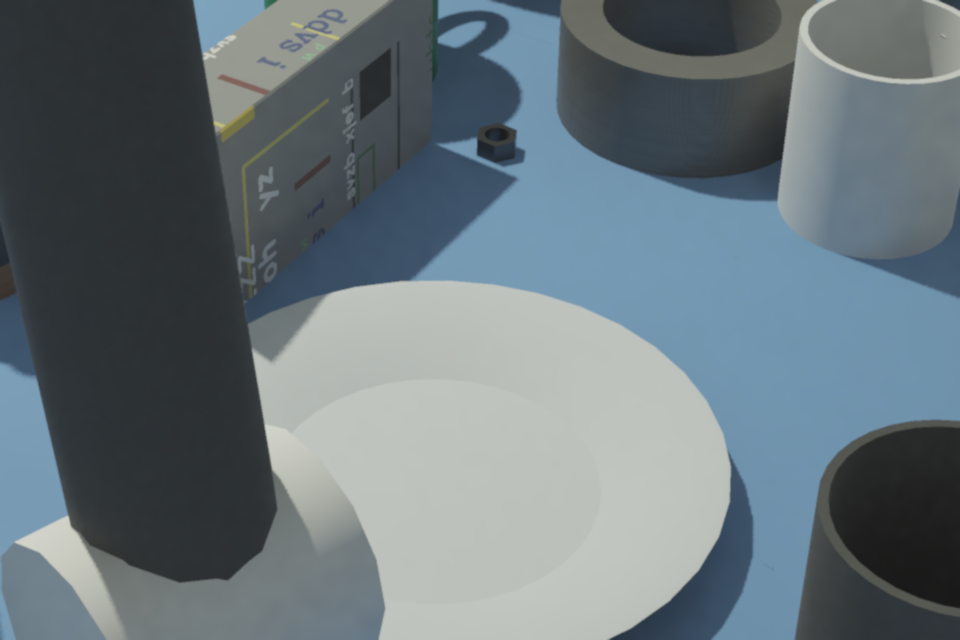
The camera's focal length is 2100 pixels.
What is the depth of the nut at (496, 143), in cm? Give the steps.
Real size ≈ 1.6 cm
Edges: (477, 143), (516, 143)
Size in the image = 516 - 477 = 39 px
Distance = focal length * real size / size in the image = 2100 * 1.6 / 39 = 86.2 cm
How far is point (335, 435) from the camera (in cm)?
73.6
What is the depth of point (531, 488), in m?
0.717
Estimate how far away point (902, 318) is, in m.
0.803
